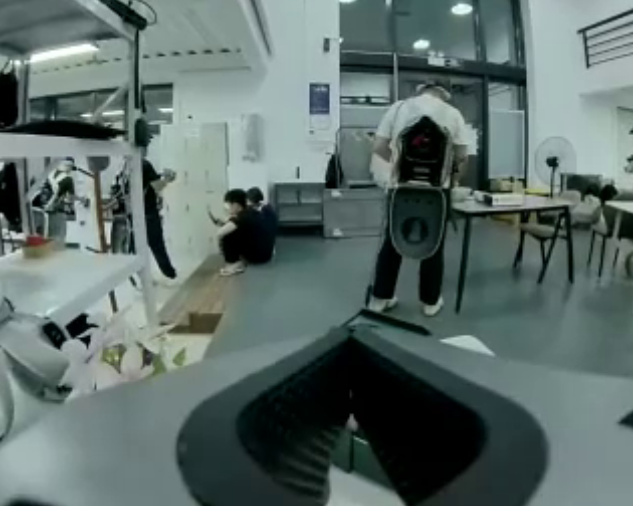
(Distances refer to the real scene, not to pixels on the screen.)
- point (298, 235) ↔ point (567, 223) distance: 3.15 m.
- lens-to-point (567, 223) distance: 2.07 m.
- distance from camera to point (471, 328): 1.89 m.
- estimated depth of point (165, 7): 2.00 m.
- point (298, 235) z-depth: 4.19 m.
- which farther point (609, 268) vs point (354, 101): Point (354, 101).
